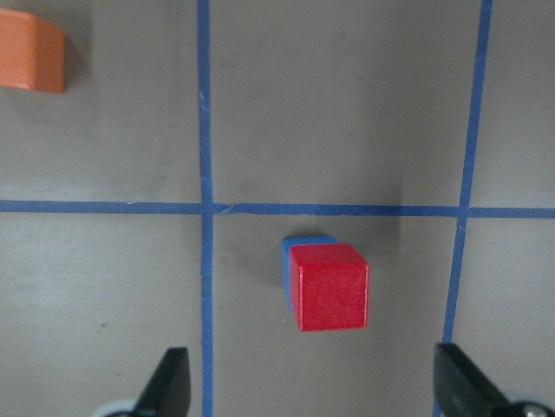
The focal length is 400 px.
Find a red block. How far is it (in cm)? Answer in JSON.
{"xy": [330, 274], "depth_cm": 27.3}
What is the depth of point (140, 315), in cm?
36.5
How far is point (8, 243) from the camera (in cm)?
34.1
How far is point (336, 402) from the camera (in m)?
0.405
